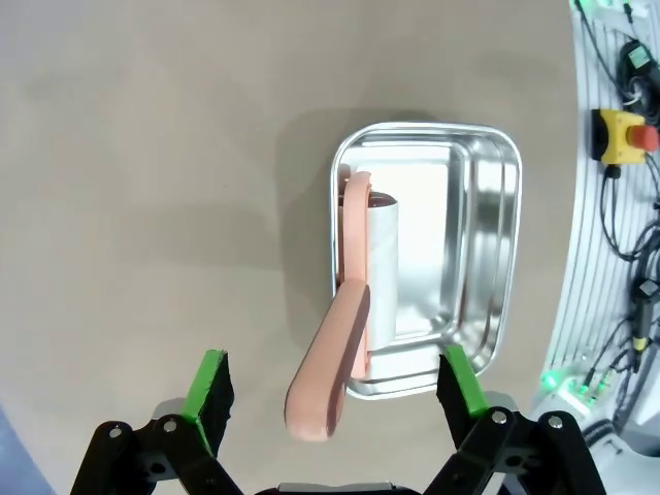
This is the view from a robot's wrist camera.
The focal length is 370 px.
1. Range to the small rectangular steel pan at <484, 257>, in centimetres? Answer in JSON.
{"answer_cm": 26.5}
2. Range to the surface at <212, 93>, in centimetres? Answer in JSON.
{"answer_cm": 22.4}
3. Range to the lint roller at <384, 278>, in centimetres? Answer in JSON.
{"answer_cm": 23.2}
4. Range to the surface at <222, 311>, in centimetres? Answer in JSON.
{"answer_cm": 26.9}
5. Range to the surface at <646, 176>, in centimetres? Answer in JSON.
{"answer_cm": 49.3}
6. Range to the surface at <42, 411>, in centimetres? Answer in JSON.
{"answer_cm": 26.5}
